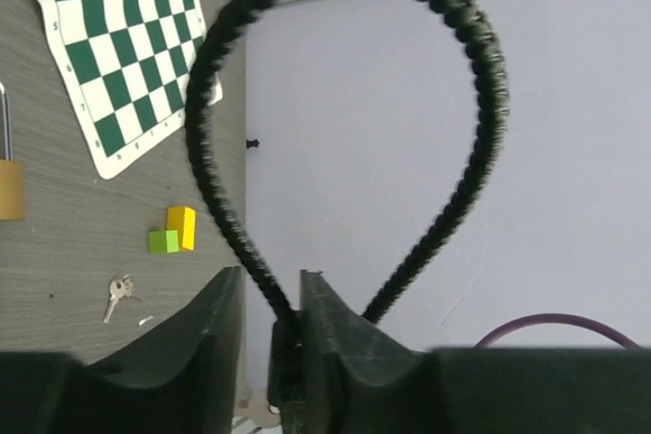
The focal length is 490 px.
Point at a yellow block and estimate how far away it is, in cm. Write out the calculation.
Pixel: (183, 215)
Edge pixels: (180, 206), (180, 249)
Apparent size = 249 - 206 = 43 px
Physical size ≈ 5.3 cm
Depth = focal length × physical size / apparent size = 490 × 5.3 / 43 = 60.4 cm
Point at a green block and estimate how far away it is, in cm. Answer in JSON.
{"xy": [163, 238], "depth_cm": 55.0}
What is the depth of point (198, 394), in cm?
8.0
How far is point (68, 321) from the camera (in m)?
0.431
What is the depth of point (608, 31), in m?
0.724
